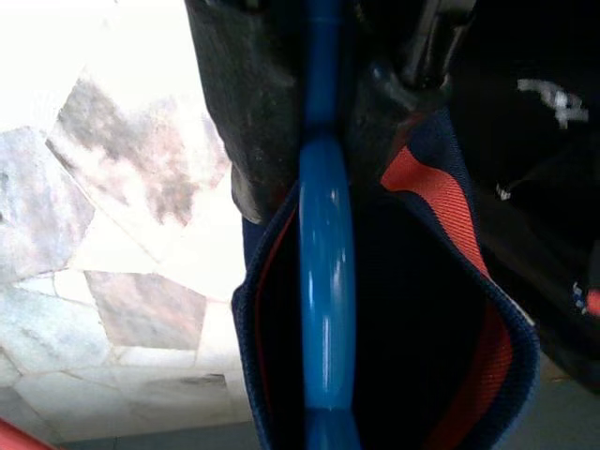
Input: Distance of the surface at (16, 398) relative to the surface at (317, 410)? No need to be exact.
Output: 140 centimeters
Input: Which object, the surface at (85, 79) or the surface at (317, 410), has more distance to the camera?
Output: The surface at (85, 79)
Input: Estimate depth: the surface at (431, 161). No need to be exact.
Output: 9 centimeters
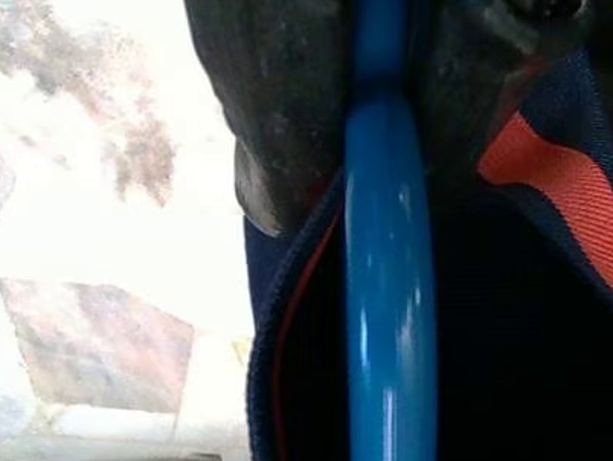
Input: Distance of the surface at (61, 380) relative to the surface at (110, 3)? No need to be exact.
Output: 62 centimeters
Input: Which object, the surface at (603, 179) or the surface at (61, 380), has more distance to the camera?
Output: The surface at (61, 380)
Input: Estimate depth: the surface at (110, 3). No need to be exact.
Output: 73 centimeters
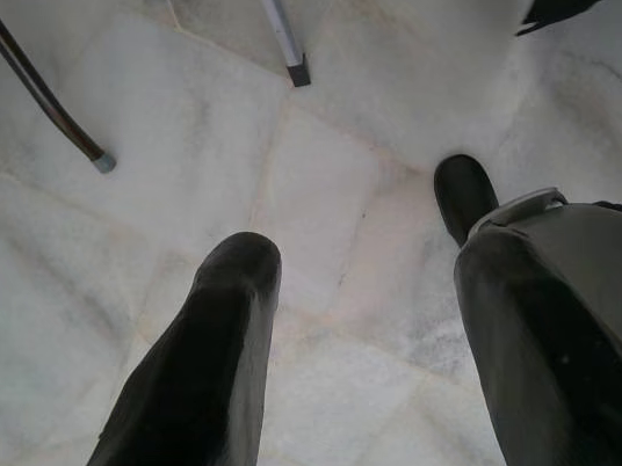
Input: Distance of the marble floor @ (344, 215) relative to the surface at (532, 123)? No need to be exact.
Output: 26 centimeters
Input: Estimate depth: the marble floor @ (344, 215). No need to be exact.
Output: 62 centimeters
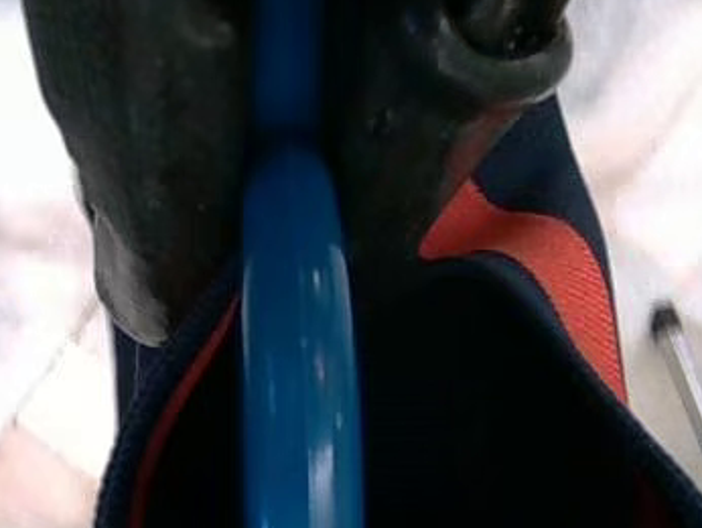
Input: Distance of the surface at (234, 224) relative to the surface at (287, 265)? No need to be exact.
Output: 1 centimeter
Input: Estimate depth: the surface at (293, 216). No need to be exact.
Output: 6 centimeters
